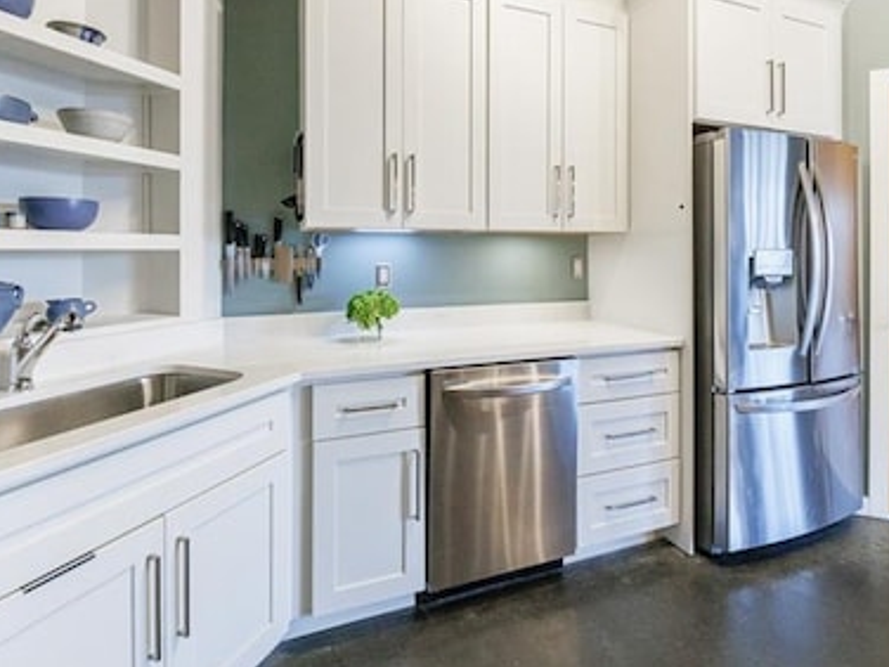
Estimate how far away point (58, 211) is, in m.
1.693
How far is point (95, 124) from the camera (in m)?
1.782
